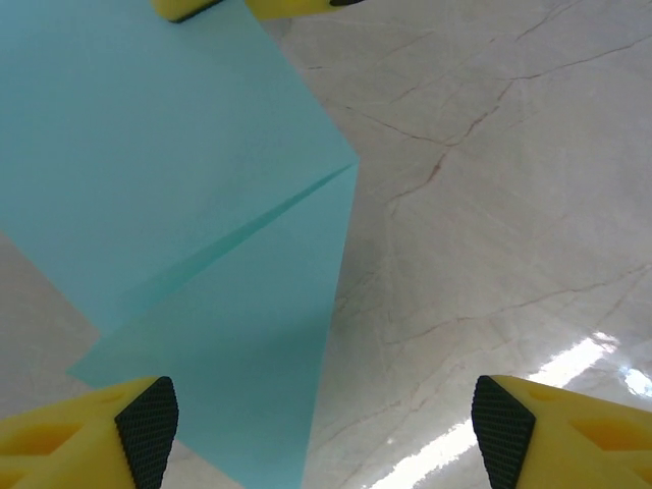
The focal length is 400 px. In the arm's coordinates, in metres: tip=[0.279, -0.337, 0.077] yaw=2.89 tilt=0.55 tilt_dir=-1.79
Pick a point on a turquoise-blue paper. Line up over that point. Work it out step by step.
Turquoise-blue paper: pixel (183, 204)
Spot straight below the gripper: (325, 354)
Offset right in the image ≈ -0.054 m
Offset up in the image ≈ 0.057 m
Image right, in the arm's axes = (cos(yaw), sin(yaw)) = (cos(2.89), sin(2.89)) = (-0.969, 0.249)
Image up, in the arm's axes = (-sin(yaw), cos(yaw)) = (-0.249, -0.969)
Move = offset right · image right + offset up · image up = -0.054 · (-0.969, 0.249) + 0.057 · (-0.249, -0.969) = (0.038, -0.069) m
New position = tip + move = (0.279, -0.337) + (0.038, -0.069) = (0.317, -0.406) m
Distance to move = √(0.038² + (-0.069)²) = 0.079 m
Already lined up (within 0.02 m)? 0.079 ≥ 0.02, so no
